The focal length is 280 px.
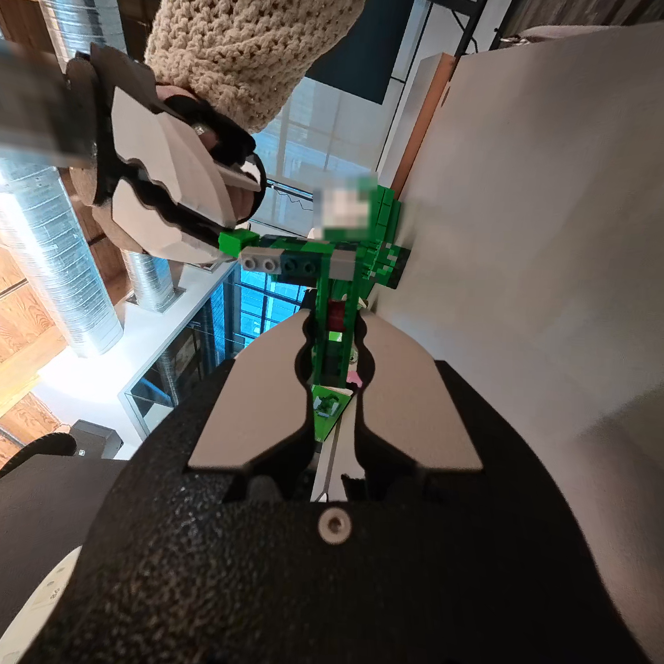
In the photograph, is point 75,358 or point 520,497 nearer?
point 520,497

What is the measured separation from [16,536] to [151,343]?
2984 mm

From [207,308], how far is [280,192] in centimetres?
223.7

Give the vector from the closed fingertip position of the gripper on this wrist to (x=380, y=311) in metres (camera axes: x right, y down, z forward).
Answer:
(0.094, -0.032, 0.399)

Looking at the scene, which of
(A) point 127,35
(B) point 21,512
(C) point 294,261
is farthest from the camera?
(A) point 127,35

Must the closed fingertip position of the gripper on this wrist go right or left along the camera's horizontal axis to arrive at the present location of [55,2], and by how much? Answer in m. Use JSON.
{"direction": "left", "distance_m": 1.590}

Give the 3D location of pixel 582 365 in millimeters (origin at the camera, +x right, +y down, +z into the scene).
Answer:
(97, 13, 107)

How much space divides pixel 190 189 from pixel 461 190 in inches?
11.51

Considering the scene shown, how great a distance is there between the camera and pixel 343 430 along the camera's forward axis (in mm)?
516

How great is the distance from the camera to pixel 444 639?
0.038m

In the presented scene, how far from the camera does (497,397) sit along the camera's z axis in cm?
14.7

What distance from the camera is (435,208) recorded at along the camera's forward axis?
38.4 cm

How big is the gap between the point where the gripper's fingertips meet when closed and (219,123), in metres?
0.129

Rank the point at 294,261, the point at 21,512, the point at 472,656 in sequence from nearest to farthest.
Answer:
the point at 472,656, the point at 294,261, the point at 21,512

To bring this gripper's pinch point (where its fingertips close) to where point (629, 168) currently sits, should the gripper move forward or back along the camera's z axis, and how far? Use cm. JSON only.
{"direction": "back", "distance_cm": 3.0}

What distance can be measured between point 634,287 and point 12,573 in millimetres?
705

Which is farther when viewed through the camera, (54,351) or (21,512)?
(54,351)

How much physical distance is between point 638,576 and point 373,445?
8.0cm

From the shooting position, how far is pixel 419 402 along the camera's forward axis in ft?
0.259

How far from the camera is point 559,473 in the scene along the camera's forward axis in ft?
0.336

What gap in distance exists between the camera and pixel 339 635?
38 mm

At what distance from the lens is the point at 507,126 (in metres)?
0.244

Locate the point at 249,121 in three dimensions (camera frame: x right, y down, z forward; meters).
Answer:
(-0.066, -0.169, 0.224)

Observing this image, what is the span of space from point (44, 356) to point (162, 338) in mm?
977

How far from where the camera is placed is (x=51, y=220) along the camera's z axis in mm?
1923

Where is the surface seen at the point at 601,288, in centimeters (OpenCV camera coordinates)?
(10.6, -1.7, 11.0)
